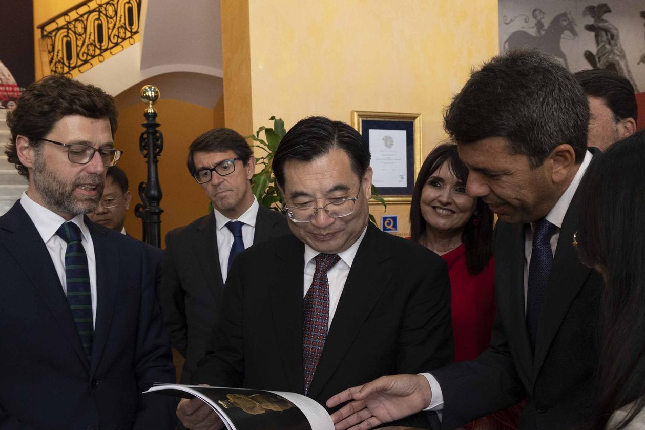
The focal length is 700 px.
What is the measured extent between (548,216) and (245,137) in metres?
3.16

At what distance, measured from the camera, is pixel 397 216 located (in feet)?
16.1

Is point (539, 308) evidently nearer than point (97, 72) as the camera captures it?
Yes

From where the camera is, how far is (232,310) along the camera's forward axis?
73.1 inches

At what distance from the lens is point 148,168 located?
4293 millimetres

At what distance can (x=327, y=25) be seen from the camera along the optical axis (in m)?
4.83

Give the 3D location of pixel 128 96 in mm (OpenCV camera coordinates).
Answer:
(-2615, -1594, 9523)

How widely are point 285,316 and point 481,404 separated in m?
0.53

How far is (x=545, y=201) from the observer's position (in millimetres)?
1670

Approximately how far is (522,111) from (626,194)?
25.1 inches

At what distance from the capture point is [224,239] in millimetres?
3248

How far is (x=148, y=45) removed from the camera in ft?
28.1

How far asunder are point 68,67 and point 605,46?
783cm

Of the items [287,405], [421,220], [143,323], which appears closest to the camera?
[287,405]

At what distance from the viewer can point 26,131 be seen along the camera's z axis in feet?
6.42

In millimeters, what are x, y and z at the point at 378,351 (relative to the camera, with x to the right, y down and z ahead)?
(133, 325, 1662)

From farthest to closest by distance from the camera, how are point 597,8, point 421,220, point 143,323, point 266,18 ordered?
point 597,8 > point 266,18 > point 421,220 > point 143,323

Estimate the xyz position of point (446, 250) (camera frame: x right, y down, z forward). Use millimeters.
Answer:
(475, 138, 2695)

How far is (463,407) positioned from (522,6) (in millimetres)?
7822

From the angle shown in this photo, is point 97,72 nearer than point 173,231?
No

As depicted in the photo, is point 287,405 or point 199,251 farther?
point 199,251

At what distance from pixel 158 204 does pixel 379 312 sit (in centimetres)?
281

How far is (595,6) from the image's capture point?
9065mm
